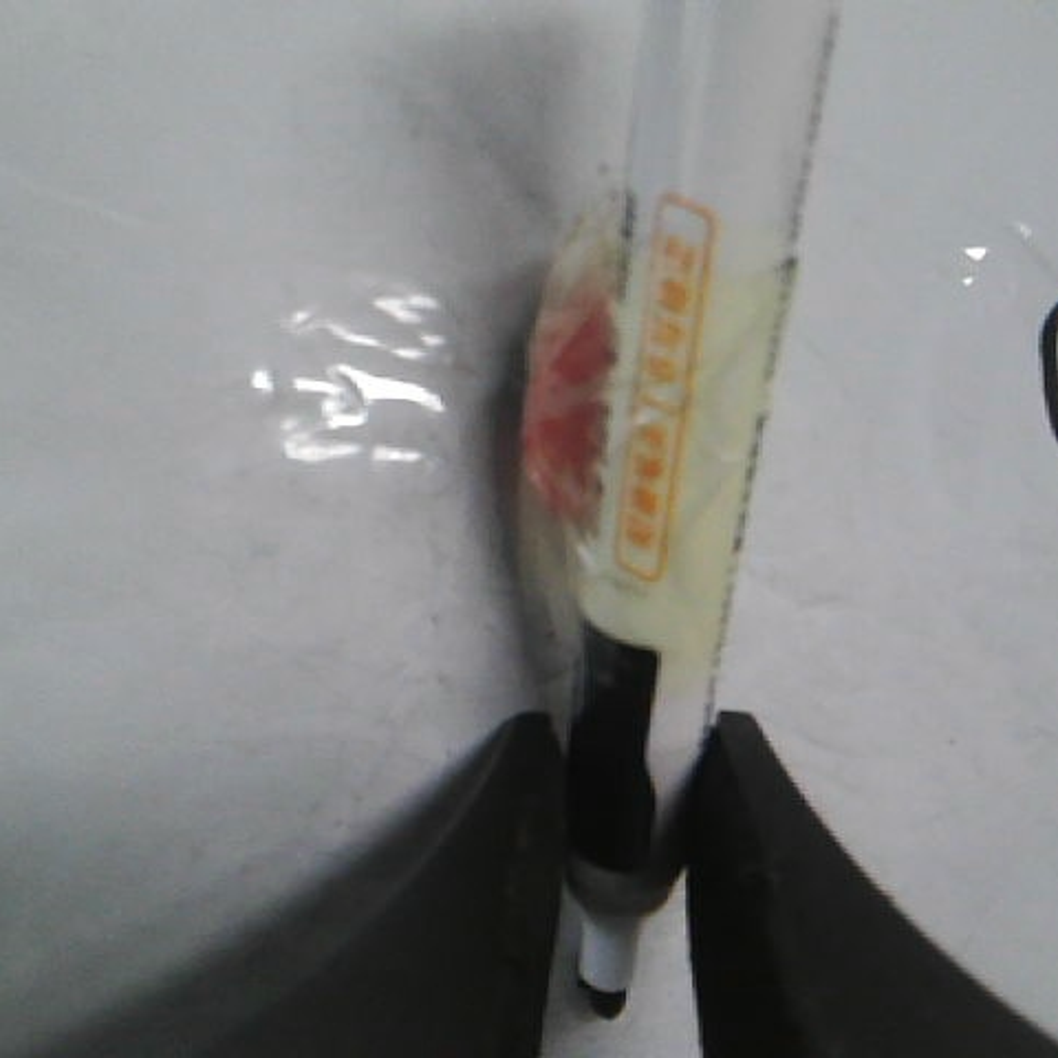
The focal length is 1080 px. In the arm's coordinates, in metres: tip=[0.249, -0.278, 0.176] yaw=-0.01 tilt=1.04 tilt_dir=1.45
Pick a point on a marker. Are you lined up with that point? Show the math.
Marker: pixel (664, 508)
Where the gripper would land if it went straight down: (630, 794)
Gap right in the image: about -0.007 m (measured in the arm's xy plane; from this camera angle, the point appears right of the landing spot)
Gap up in the image: about 0.005 m
Image right, in the arm's axes = (cos(yaw), sin(yaw)) = (cos(-0.01), sin(-0.01)) = (1.000, -0.010)
Image up, in the arm's axes = (-sin(yaw), cos(yaw)) = (0.010, 1.000)
Move = gap right * image right + gap up * image up = -0.007 * (1.000, -0.010) + 0.005 * (0.010, 1.000) = (-0.007, 0.005) m
Goal = tip + move = (0.249, -0.278) + (-0.007, 0.005) = (0.242, -0.273) m
Distance to move = sqrt((-0.007)^2 + 0.005^2) = 0.009 m
Lined up (within 0.02 m)? 0.009 < 0.02, so yes
